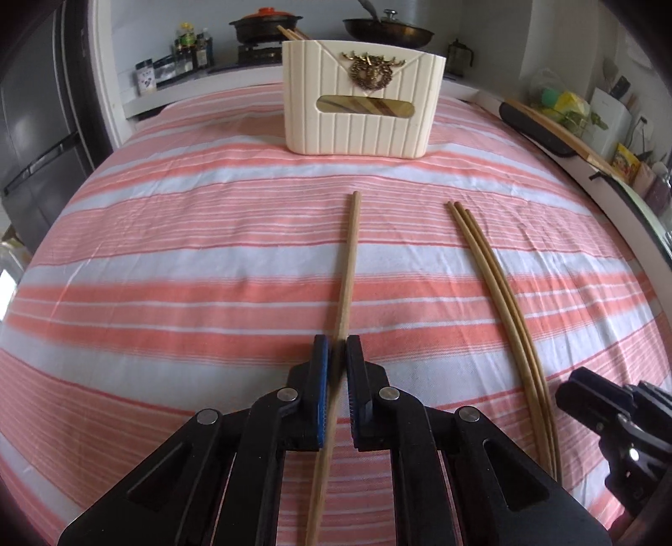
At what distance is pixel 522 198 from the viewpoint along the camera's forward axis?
23.5 centimetres

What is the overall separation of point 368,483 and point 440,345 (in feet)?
0.260

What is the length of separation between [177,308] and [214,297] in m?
0.025

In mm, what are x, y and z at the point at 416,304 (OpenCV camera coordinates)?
(48, 15, 143)

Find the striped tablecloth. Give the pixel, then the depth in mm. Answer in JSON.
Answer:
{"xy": [189, 261], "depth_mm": 156}

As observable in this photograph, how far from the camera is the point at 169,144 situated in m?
0.281

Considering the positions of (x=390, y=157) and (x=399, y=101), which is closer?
(x=399, y=101)

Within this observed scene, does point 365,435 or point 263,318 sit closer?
point 365,435

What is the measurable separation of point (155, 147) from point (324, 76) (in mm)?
273

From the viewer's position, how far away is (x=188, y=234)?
0.564 ft

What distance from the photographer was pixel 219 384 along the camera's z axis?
0.363 ft

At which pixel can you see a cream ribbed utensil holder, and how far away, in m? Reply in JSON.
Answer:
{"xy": [360, 125], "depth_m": 0.226}

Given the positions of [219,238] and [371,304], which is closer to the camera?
[371,304]

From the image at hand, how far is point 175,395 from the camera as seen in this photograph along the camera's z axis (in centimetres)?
10.3

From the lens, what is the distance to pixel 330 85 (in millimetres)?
190

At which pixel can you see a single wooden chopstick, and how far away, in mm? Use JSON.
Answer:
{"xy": [348, 269], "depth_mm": 156}

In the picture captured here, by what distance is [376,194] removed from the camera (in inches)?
8.10

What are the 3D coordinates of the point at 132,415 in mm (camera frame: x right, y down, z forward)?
(-106, 73, 91)

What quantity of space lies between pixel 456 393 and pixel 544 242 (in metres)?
0.192

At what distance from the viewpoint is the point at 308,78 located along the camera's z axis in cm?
18.4
